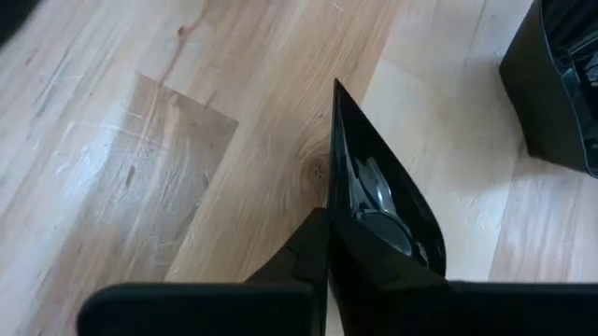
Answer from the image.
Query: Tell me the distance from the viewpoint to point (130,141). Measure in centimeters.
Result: 10.6 centimeters.
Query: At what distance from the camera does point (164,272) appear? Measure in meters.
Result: 0.102 meters.
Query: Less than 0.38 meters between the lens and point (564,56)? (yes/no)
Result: Yes.
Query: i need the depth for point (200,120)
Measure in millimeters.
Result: 113 millimeters.
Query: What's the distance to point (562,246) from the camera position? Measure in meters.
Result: 0.150 meters.
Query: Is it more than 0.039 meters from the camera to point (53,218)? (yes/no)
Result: Yes.
